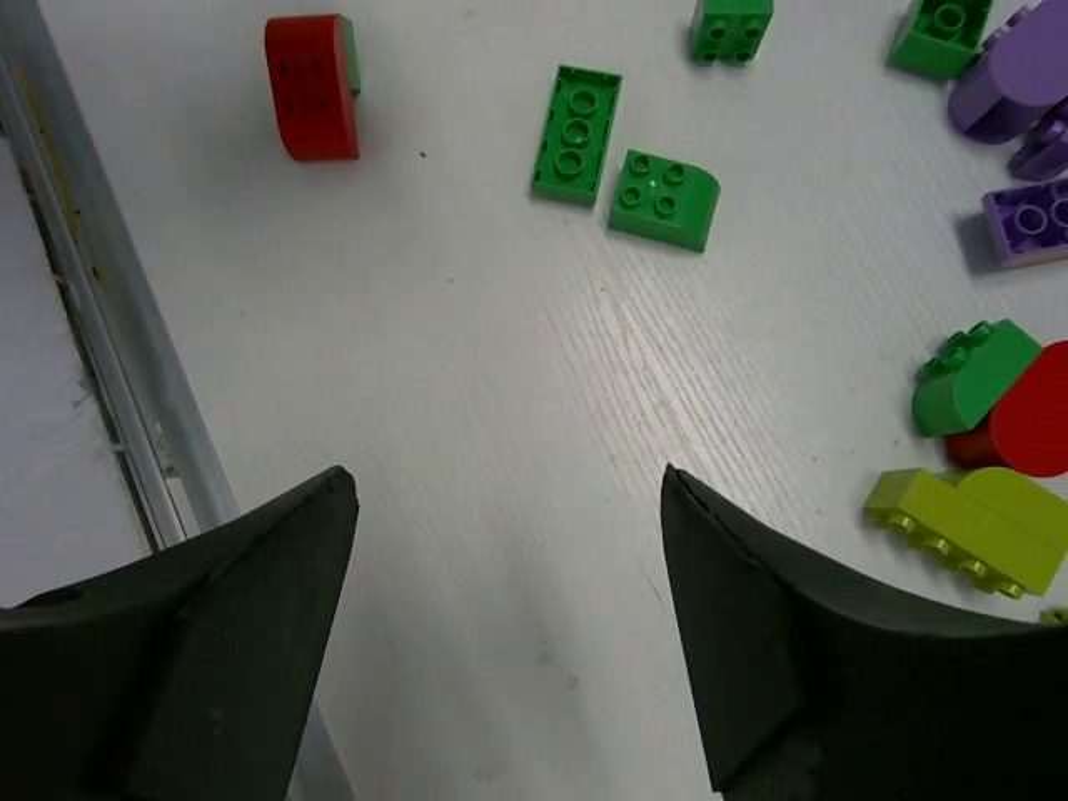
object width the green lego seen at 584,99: 3.1 centimeters
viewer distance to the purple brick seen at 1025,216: 29.1 centimeters
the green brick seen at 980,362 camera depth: 26.6 centimeters
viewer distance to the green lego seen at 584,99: 31.8 centimeters
